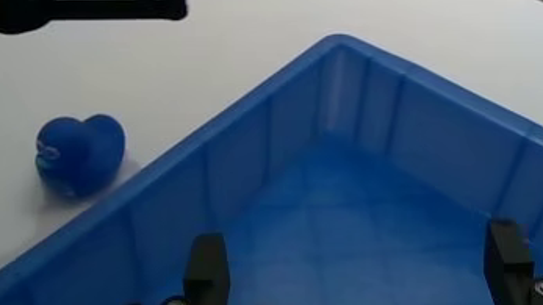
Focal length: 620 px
Prompt: Compared to 80 millimeters, is the small blue toy at (79, 160) wider?
Response: nope

Prompt: What distance is the small blue toy at (79, 160) from the camera at in mm? A rough figure will do. Digits only.
Response: 324

